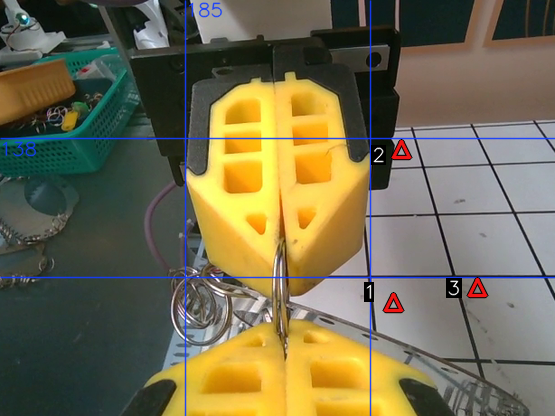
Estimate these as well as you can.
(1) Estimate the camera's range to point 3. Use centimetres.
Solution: 41.3
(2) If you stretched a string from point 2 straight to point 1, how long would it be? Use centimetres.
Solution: 28.5
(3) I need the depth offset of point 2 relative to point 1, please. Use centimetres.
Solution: 18.2
